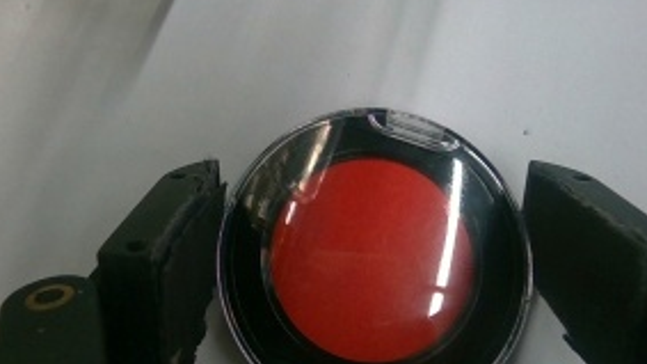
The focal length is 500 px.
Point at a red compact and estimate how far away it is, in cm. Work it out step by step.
Location: (373, 264)
Opposite edges: (220, 267), (529, 267)
Apparent size = 529 - 220 = 309 px
Physical size ~ 5.3 cm
Distance from the camera = focal length * physical size / apparent size = 500 * 5.3 / 309 = 8.6 cm
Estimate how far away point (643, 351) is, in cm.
6.6
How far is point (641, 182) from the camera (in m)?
0.114
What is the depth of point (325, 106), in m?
0.119
